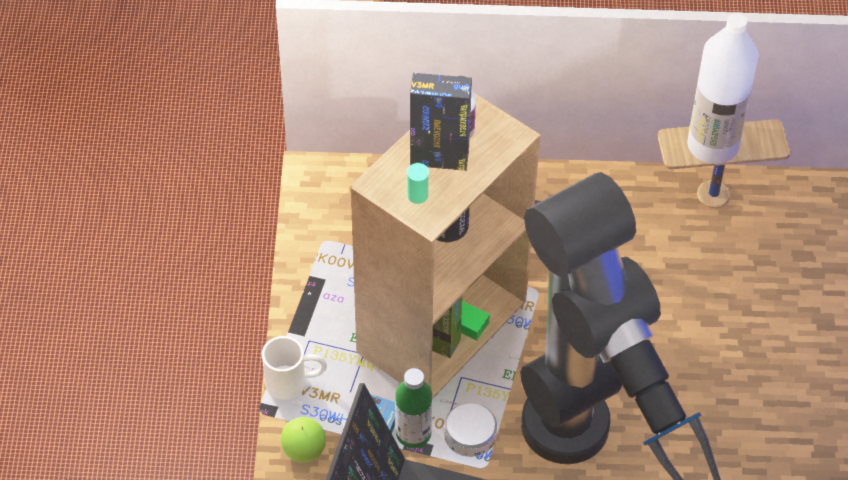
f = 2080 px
### Along the optical axis, what's the offset from the box located at (440, 121) to point (665, 329)? Answer in a sentence.
Depth-wise, point (665, 329) exceeds the box located at (440, 121) by 0.47 m.

### How far from the camera would you say the cylinder located at (417, 183) is? Answer in a sentence.
The cylinder located at (417, 183) has a depth from the camera of 3.02 m.

### How far does point (52, 413) lie from the point of view of this shot? Answer in a sentence.
The depth of point (52, 413) is 4.29 m.

### Is point (309, 200) further away from the camera than point (631, 380)? (Y/N)
Y

